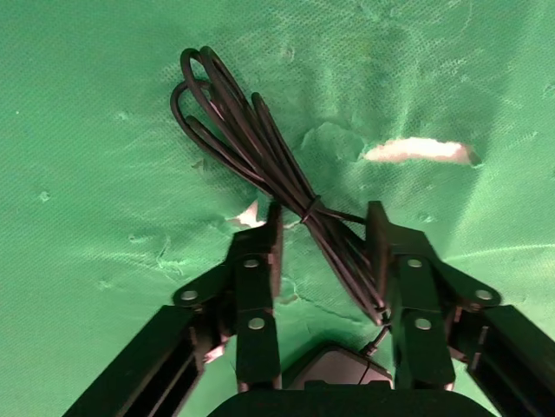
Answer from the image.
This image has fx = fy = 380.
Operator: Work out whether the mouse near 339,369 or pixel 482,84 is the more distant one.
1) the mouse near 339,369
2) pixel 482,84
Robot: 1)
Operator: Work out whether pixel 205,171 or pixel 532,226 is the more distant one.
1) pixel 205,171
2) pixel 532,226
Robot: 2)
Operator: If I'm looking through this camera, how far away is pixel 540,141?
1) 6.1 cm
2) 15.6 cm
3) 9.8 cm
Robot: 2)
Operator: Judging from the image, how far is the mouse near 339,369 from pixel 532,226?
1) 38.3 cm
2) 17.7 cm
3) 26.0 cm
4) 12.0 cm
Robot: 4)
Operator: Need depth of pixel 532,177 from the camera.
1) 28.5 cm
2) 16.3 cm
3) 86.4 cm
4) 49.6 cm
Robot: 2)
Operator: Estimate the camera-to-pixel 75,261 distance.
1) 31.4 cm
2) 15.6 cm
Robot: 2)
